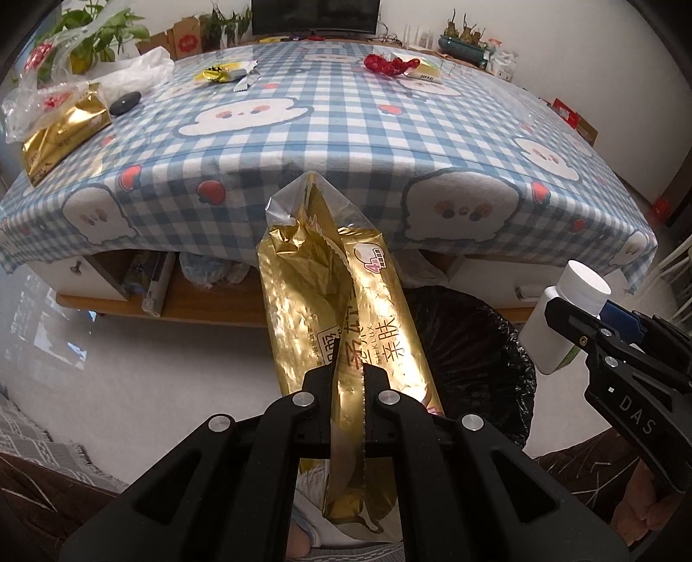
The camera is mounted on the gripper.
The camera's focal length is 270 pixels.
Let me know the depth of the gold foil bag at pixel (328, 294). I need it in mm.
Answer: It's roughly 139 mm from the lens.
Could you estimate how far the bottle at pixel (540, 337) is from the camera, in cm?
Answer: I'd estimate 13.6 cm.
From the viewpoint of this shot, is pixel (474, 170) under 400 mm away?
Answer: Yes
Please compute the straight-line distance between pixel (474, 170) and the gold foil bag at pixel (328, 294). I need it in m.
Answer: 0.141 m or so.
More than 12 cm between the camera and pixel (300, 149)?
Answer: Yes
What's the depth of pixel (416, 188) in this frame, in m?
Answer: 0.176 m.
